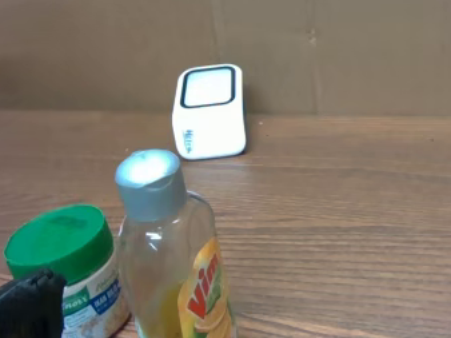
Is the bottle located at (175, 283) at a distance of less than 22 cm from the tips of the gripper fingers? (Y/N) Y.
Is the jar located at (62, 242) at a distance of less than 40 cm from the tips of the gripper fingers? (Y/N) Y.
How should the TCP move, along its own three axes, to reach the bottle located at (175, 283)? Left 5.8 cm, down 8.7 cm and forward 9.3 cm.
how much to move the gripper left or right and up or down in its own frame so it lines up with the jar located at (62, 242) Left 15.6 cm and down 11.6 cm.
